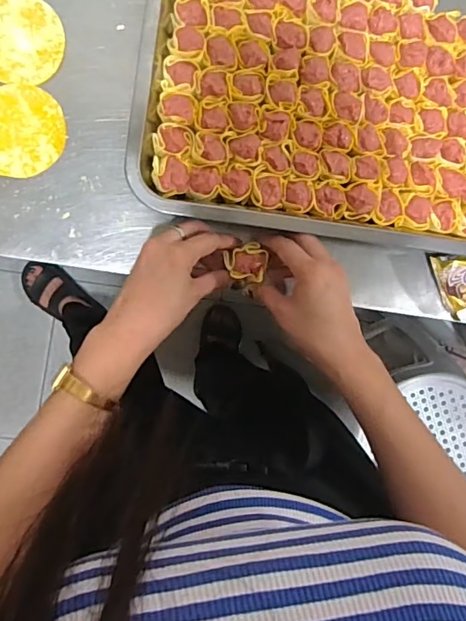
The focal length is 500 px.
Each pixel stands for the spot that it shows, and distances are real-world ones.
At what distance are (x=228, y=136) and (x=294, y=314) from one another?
170mm

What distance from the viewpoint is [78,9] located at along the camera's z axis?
44.4 cm

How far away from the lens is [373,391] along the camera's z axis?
1.307 ft

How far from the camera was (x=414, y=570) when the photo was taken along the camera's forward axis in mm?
218

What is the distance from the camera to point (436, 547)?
9.16 inches

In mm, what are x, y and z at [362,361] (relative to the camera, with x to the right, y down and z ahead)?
(104, 39, 407)

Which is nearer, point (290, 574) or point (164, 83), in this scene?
point (290, 574)

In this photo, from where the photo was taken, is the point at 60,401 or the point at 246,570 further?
the point at 60,401

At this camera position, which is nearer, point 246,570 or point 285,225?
point 246,570

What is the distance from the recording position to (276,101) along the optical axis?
43.9cm

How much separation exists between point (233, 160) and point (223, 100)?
5.5 cm

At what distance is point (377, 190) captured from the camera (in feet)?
1.514

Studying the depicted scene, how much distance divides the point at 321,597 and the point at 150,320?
242 millimetres

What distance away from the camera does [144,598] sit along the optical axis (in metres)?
0.206

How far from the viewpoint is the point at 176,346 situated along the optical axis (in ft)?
4.306

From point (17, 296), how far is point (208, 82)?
0.962 metres

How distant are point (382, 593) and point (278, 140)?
14.01 inches

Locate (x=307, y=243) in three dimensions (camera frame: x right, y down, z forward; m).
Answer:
(0.065, -0.059, 0.434)

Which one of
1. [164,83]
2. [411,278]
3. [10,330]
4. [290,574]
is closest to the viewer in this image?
[290,574]

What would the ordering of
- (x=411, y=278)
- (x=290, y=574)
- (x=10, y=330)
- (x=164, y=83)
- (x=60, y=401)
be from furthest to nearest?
(x=10, y=330) → (x=411, y=278) → (x=164, y=83) → (x=60, y=401) → (x=290, y=574)

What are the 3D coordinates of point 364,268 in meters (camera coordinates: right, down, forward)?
(0.131, -0.043, 0.497)

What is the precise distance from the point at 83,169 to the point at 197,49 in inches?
5.92

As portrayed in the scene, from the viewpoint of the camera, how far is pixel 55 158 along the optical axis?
45.6 cm
